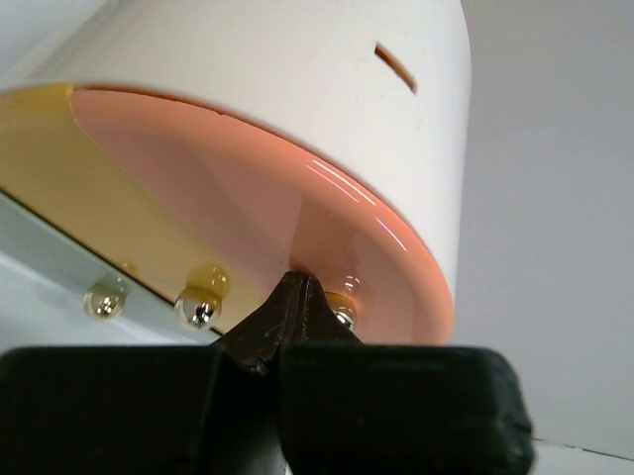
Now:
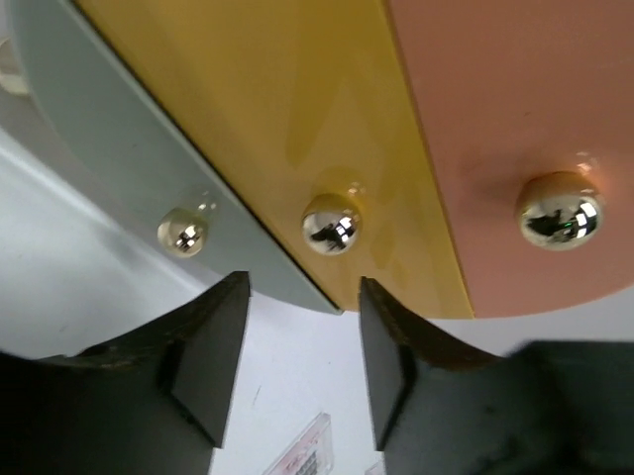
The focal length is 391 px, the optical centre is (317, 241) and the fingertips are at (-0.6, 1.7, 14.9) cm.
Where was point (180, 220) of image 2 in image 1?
[100, 293]
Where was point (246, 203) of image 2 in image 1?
[145, 285]
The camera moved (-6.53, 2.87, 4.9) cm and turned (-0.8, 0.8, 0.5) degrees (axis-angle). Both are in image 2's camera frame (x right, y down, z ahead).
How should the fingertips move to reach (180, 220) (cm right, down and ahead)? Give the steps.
Same point in image 1: (100, 293)
Lens distortion: small
Corrected for the turn = (100, 293) rotated by (0.8, -0.8, -0.5) degrees = (94, 290)
Disparity in x = 94 - 180 = -86 px
Pixels from centre = 94 - 317 = -223 px
Depth = (focal length * move right - pixels from centre * move ahead) / disparity = (391 * (-6.53) - (-223) * 4.9) / (-86) = (-2553.23 - (-1092.7)) / (-86) = -1460.53 / (-86) = 17.0 cm
Right of the camera = (x - centre x) * depth / focal length = (180 - 317) * 17.0 / 391 = -6.0 cm
Down from the camera = (y - centre y) * depth / focal length = (220 - 241) * 17.0 / 391 = -0.9 cm
Offset = (right, down, depth) - fingertips = (-6.0, -0.9, 17.0) - (-0.6, 1.7, 14.9) = (-5.4, -2.6, 2.1) cm
Between the fingers? no
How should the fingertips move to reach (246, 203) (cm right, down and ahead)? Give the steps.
Same point in image 1: (145, 285)
Lens distortion: small
Corrected for the turn = (145, 285) rotated by (0.8, -0.8, -0.5) degrees = (139, 281)
Disparity in x = 139 - 246 = -107 px
Pixels from centre = 139 - 317 = -178 px
Depth = (focal length * move right - pixels from centre * move ahead) / disparity = (391 * (-6.53) - (-178) * 4.9) / (-107) = (-2553.23 - (-872.2)) / (-107) = -1681.03 / (-107) = 15.7 cm
Right of the camera = (x - centre x) * depth / focal length = (246 - 317) * 15.7 / 391 = -2.9 cm
Down from the camera = (y - centre y) * depth / focal length = (203 - 241) * 15.7 / 391 = -1.5 cm
Offset = (right, down, depth) - fingertips = (-2.9, -1.5, 15.7) - (-0.6, 1.7, 14.9) = (-2.3, -3.2, 0.8) cm
Between the fingers? no
